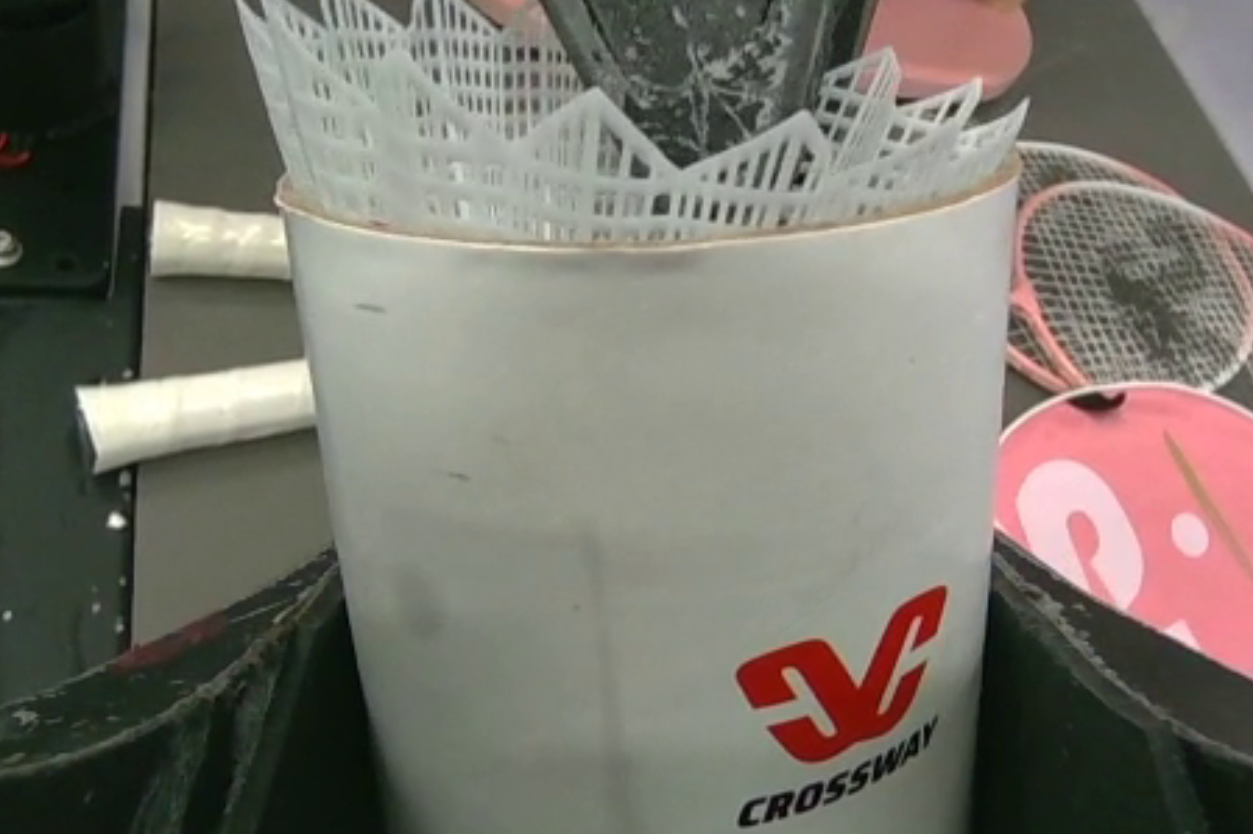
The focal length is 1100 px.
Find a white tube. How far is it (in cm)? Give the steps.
Location: (135, 422)
Endpoints: (191, 378), (204, 446)
Size in the image = √((204 − 191)² + (446 − 378)²) = 69 px
Real size ≈ 2.5 cm
Depth = focal length × real size ÷ size in the image = 1100 × 2.5 ÷ 69 = 39.9 cm
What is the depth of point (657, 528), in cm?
7.7
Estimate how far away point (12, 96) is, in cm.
41.6
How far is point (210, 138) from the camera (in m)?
0.48
